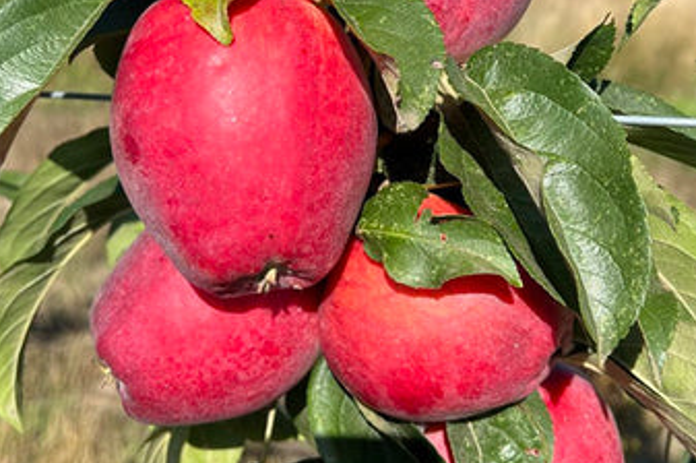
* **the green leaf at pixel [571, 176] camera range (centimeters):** 39.5
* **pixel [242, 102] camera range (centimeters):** 39.6
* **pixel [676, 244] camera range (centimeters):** 45.6
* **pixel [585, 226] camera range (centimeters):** 38.9
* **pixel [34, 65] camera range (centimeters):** 39.8
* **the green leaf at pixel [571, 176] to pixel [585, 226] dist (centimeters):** 1.3
